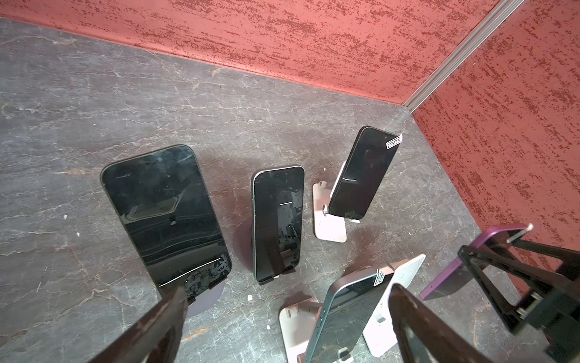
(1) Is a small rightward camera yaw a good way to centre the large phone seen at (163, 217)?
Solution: No
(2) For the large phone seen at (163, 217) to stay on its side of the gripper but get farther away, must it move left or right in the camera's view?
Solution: Left
